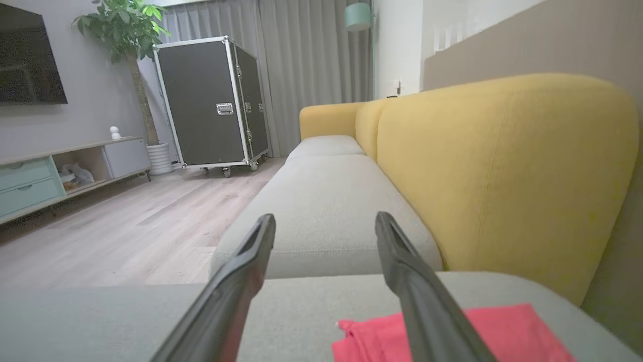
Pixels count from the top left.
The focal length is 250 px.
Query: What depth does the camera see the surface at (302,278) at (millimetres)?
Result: 439 millimeters
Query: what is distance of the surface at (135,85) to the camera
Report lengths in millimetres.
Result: 2764 millimeters
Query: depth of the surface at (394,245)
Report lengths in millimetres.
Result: 88 millimeters
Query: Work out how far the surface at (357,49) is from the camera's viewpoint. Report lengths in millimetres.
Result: 3200 millimeters
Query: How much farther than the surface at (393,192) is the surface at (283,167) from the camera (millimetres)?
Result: 518 millimeters
